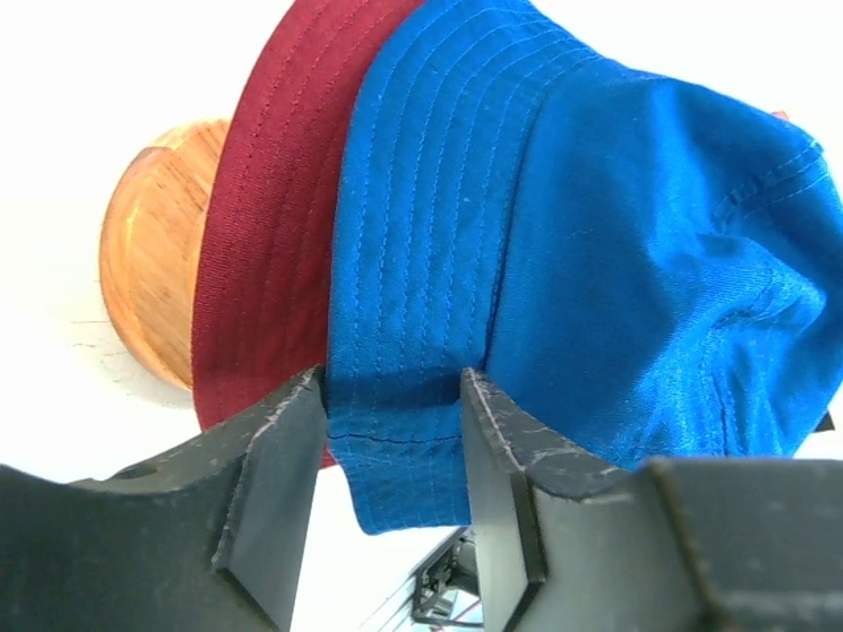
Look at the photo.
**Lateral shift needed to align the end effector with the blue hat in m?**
0.055 to the right

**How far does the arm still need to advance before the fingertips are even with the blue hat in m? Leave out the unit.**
0.032

